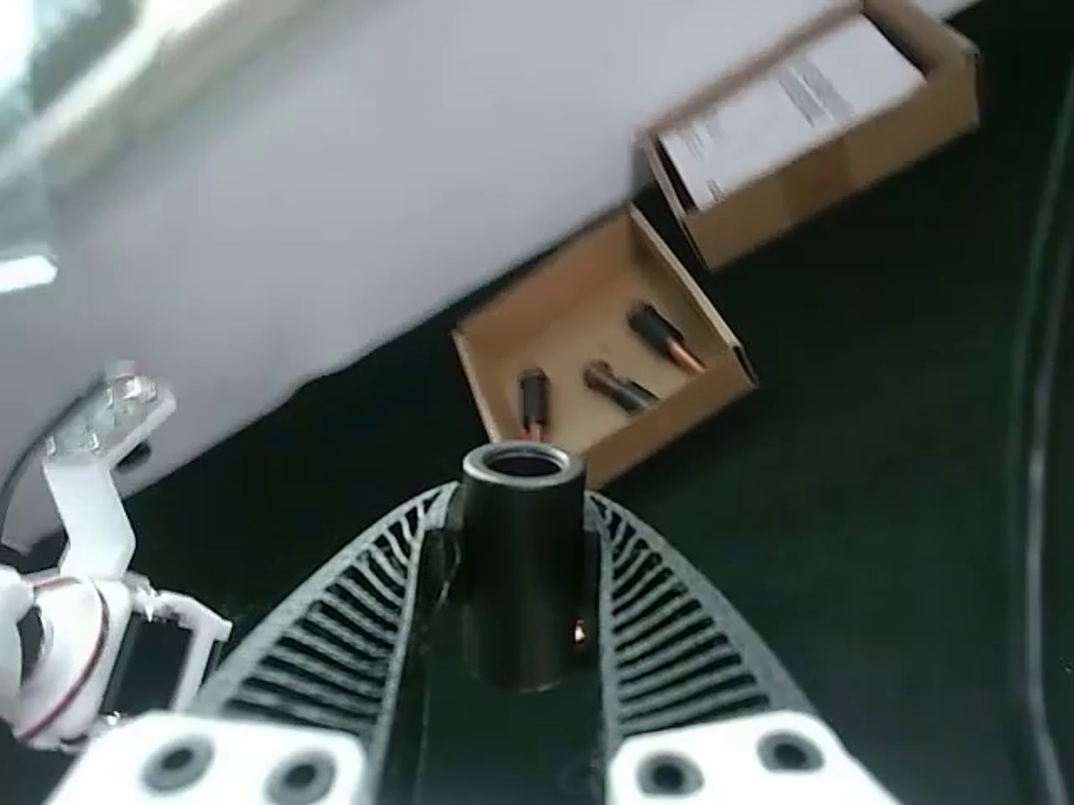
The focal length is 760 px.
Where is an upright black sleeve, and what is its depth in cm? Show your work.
Position in the image: (522, 562)
Opposite edges: (515, 691), (522, 441)
Size in the image = √((522 − 515)² + (691 − 441)²) = 250 px
Real size ≈ 4.2 cm
Distance from the camera = focal length × real size ÷ size in the image = 760 × 4.2 ÷ 250 = 12.8 cm
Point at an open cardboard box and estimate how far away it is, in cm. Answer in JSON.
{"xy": [541, 311], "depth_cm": 54.5}
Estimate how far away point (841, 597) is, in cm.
34.9
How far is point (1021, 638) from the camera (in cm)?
30.1
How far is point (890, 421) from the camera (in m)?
0.382
